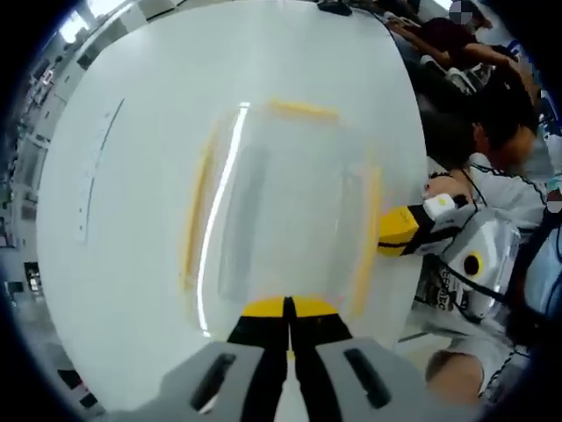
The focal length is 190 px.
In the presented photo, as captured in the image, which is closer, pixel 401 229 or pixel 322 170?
pixel 401 229

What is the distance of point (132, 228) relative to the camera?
0.640 ft

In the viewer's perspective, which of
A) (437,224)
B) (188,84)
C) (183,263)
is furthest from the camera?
(188,84)

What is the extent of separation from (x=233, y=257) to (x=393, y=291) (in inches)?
8.34

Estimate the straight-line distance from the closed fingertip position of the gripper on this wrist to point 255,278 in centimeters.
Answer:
8.3

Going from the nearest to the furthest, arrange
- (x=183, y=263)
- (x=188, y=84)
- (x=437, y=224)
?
(x=437, y=224) → (x=183, y=263) → (x=188, y=84)

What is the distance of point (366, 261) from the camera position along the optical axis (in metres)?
0.203

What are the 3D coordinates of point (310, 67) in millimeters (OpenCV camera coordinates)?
(39, -225, 227)

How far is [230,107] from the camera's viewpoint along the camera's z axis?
0.705 ft

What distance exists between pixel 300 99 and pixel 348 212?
0.161 m

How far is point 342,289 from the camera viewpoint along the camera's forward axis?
0.652 feet

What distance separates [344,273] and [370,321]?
0.282 ft

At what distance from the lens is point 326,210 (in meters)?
0.206

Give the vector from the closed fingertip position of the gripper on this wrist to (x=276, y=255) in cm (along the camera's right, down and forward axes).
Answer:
(-0.8, -0.1, 7.5)

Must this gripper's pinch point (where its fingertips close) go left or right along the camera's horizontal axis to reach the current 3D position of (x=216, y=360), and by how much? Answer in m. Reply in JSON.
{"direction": "left", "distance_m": 0.022}

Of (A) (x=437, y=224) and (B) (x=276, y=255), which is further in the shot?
(B) (x=276, y=255)

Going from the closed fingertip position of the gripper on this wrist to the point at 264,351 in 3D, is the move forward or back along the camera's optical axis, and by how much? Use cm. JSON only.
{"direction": "back", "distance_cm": 6.9}

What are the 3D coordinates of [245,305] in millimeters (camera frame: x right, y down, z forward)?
(-47, 111, 193)

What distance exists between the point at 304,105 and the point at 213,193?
0.163 metres

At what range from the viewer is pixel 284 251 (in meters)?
0.200

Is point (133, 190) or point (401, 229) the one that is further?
point (133, 190)

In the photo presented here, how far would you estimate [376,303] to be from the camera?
19.8cm

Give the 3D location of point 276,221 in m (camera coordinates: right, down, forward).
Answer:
(-0.010, 0.013, 0.203)

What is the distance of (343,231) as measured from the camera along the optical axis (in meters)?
0.205

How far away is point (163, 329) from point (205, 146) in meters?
0.266

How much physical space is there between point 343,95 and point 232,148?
17.6 centimetres

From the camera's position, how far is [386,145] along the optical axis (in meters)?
0.218
